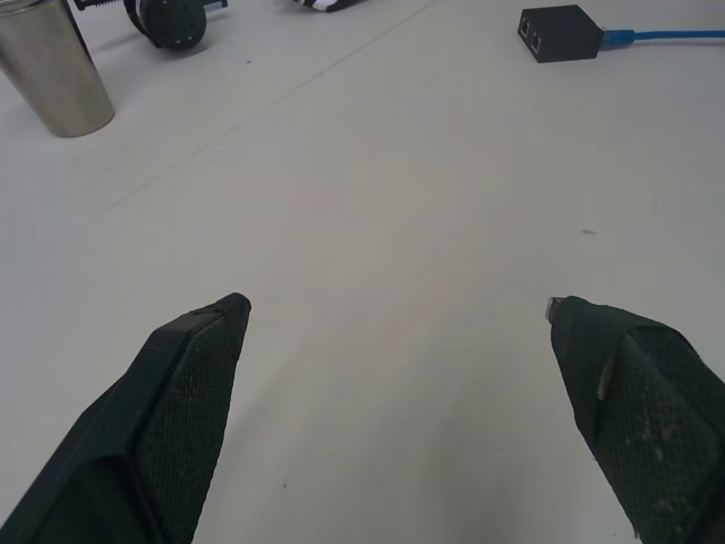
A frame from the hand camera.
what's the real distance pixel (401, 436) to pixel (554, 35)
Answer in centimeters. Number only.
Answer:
31.7
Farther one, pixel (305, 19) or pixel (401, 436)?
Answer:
pixel (305, 19)
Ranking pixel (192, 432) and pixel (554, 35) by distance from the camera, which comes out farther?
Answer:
pixel (554, 35)
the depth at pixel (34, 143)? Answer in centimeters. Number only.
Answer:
31.2
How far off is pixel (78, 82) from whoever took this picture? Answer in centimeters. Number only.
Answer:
30.4
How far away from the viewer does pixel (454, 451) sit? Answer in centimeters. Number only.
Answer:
12.8
